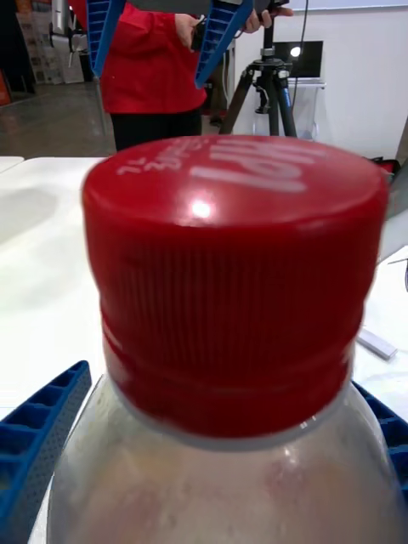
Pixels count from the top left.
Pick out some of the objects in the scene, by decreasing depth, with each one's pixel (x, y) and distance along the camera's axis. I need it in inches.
1. black monitor: [308, 65], 81.0 in
2. black tripod: [269, 75], 42.5 in

